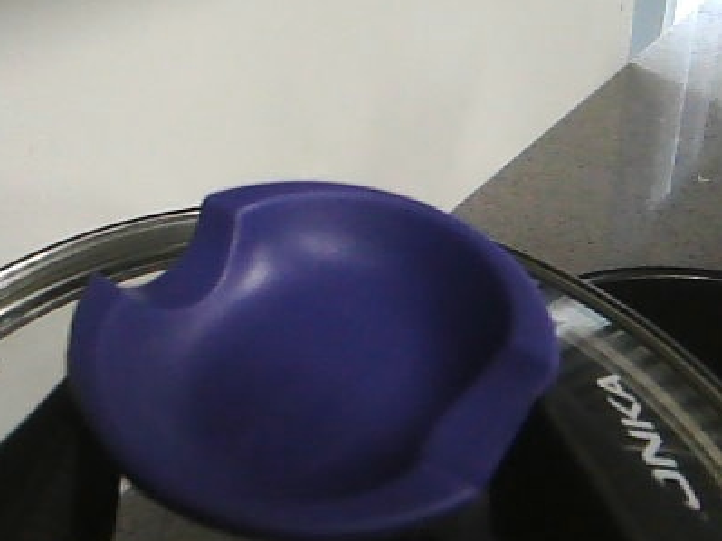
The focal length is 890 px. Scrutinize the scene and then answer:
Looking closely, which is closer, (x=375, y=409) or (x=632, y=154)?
(x=375, y=409)

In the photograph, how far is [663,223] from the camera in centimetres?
62.6

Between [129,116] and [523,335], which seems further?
[129,116]

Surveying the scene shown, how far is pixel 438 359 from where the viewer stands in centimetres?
11.1

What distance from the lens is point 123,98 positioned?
359 millimetres

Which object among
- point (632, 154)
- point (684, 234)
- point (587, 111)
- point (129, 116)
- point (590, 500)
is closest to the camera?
point (590, 500)

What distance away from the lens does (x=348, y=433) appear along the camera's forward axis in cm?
10.3

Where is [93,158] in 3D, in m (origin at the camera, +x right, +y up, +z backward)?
(-0.109, 0.045, -0.356)

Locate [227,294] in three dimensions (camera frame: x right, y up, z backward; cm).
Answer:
(-1.7, -0.3, -11.6)

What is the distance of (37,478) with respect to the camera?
83mm

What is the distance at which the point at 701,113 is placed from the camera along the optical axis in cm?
76.1

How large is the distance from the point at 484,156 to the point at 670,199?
0.13 m

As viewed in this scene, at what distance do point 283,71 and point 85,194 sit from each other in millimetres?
128

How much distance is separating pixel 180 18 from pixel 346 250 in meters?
0.28

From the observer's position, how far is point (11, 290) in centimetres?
17.8

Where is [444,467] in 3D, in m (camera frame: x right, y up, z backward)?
(0.008, -0.019, -0.092)

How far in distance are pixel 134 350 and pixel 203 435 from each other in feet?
0.04

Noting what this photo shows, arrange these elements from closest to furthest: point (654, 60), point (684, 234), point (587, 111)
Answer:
point (684, 234) < point (587, 111) < point (654, 60)

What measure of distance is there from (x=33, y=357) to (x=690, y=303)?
0.907 ft

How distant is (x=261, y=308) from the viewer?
4.56 inches

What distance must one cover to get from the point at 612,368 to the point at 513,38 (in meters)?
0.49

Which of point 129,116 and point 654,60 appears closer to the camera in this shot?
point 129,116

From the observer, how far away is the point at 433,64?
556mm
